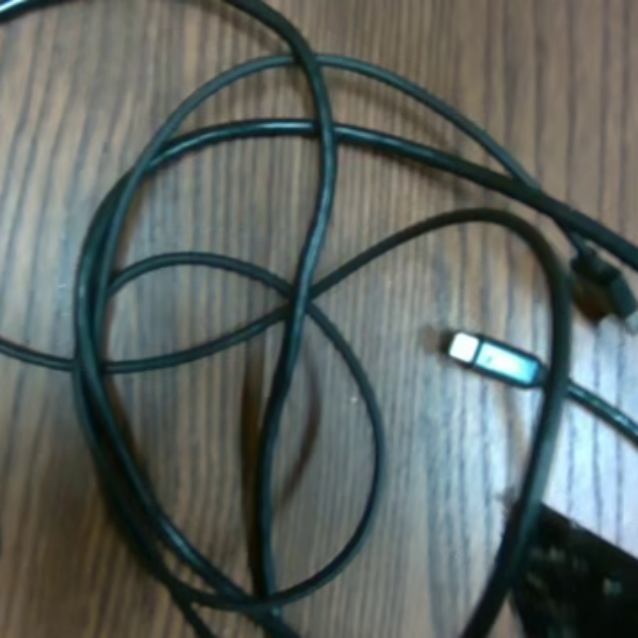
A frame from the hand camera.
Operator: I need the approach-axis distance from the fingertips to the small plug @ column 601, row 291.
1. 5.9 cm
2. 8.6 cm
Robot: 2
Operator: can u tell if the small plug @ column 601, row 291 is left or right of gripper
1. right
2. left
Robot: 1
